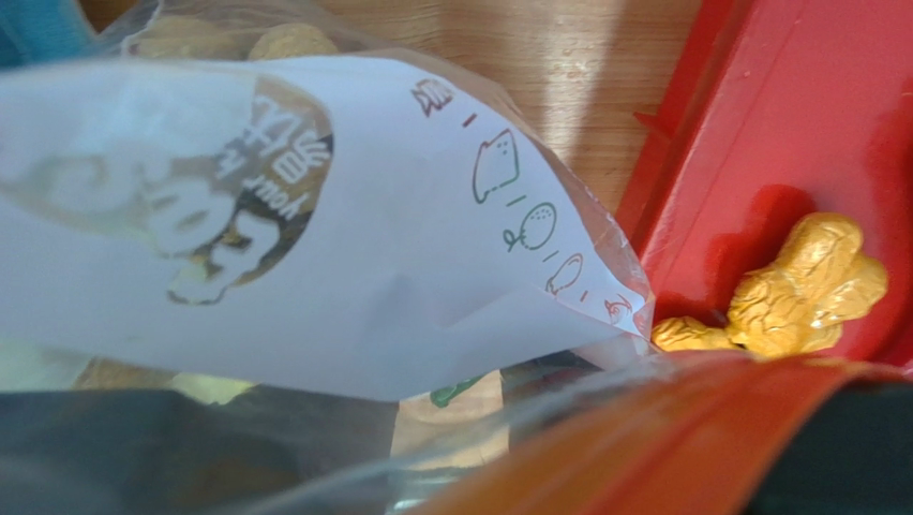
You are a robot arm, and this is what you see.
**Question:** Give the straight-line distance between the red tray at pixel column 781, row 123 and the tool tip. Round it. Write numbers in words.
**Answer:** Seven inches

